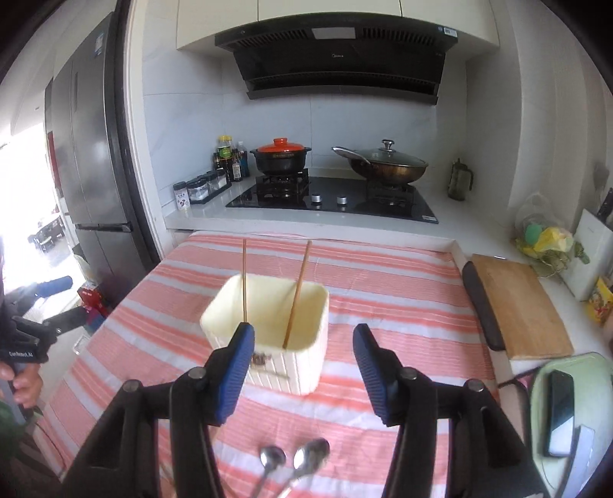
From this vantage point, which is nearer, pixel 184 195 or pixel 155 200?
pixel 155 200

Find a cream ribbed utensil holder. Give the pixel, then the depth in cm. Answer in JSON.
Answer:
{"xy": [290, 367], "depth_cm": 27.6}

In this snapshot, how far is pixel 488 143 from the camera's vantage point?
2.071 ft

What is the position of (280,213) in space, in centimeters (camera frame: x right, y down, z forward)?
(-7.4, -17.0, 76.4)

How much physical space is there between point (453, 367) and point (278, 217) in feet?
2.075

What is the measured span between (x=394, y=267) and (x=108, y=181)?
115.0 centimetres

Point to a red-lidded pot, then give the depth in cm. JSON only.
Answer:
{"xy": [281, 155], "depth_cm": 82.9}

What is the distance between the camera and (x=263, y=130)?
42.95 inches

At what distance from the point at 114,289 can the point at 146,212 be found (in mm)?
894

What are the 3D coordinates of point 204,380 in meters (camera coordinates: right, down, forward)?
(-0.035, 0.042, 0.072)

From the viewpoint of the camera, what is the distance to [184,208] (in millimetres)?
851

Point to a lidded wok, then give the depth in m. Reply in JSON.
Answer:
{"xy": [387, 165], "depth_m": 0.701}

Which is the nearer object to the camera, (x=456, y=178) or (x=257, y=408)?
(x=257, y=408)

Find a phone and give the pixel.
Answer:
[559,410]

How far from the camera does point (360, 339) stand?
0.347 ft

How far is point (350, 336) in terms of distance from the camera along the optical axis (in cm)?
41.5

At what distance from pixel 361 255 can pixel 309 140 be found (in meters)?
0.758

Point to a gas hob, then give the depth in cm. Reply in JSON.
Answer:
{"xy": [329, 199], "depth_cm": 84.0}

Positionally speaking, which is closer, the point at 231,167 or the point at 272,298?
the point at 272,298

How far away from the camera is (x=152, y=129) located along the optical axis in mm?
639

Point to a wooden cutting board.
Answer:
[517,303]

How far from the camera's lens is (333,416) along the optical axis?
0.295 m

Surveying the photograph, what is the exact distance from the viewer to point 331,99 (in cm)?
93.3
